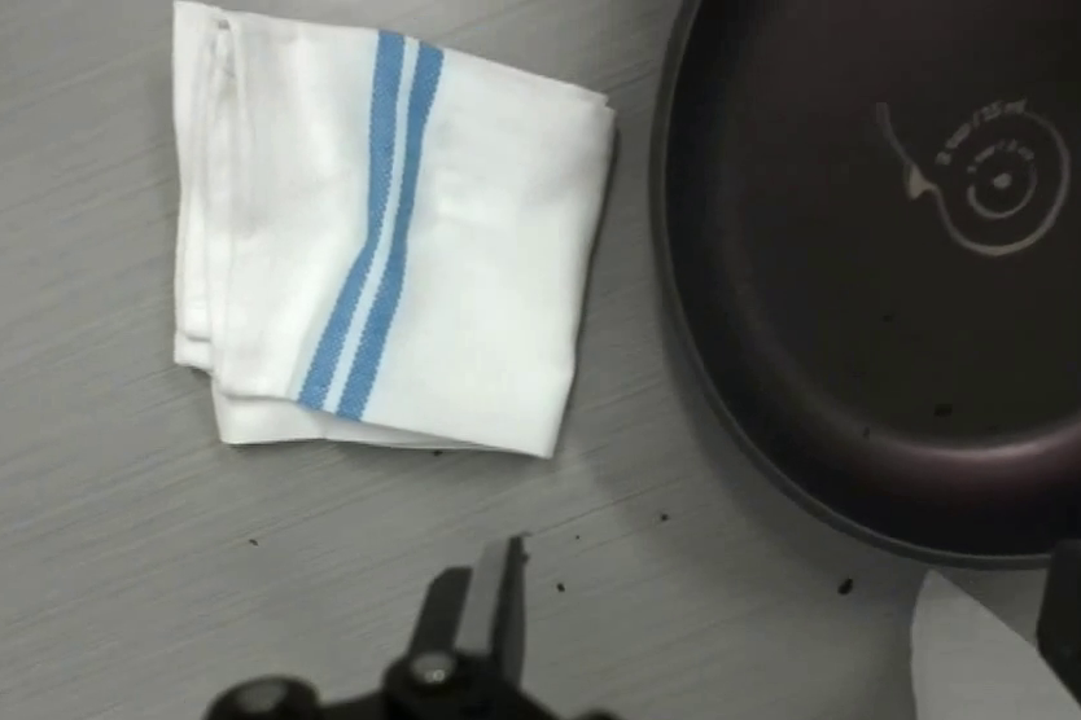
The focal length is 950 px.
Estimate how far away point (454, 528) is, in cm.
42.3
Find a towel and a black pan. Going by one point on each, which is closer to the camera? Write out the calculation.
Towel: pixel (395, 165), depth ≈ 35.5 cm
Black pan: pixel (1046, 214), depth ≈ 39.4 cm
Depths: 35.5 < 39.4
Closer: towel
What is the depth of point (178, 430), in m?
0.40
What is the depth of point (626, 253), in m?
0.40
